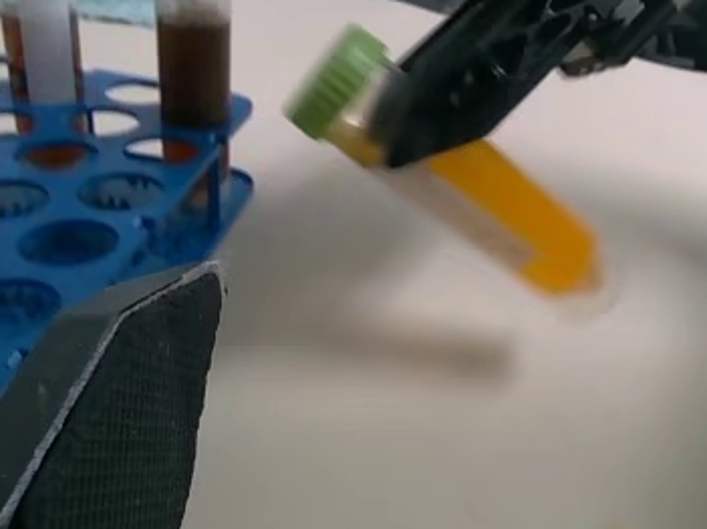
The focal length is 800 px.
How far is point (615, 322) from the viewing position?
292 mm

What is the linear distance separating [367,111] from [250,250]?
10.9 centimetres

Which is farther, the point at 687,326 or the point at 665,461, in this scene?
the point at 687,326

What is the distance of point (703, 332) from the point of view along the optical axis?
0.29 meters

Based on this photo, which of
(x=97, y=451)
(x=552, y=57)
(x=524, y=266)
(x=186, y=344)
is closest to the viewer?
(x=97, y=451)

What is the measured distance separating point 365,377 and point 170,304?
0.18 metres

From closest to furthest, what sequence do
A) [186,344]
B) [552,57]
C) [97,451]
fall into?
[97,451] → [186,344] → [552,57]

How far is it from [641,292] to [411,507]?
14.7 cm

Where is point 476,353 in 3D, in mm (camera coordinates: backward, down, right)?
(-274, 31, 43)

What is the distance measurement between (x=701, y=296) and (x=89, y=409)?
0.29 meters

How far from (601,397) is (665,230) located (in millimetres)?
137

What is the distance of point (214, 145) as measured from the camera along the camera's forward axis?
309 mm

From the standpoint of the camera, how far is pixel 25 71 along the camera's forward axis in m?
0.32

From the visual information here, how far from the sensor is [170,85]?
12.41 inches

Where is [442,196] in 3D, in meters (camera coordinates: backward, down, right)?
(-0.265, -0.023, 0.030)

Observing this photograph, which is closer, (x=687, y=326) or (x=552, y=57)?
(x=552, y=57)

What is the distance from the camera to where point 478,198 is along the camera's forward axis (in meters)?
0.26

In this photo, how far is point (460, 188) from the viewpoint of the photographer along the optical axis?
10.26 inches

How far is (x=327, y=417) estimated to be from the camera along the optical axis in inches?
9.65

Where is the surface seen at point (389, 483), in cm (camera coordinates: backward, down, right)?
(-22.3, 6.1, 1.0)

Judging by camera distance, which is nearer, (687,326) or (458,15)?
(458,15)

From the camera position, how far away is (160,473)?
0.271 ft
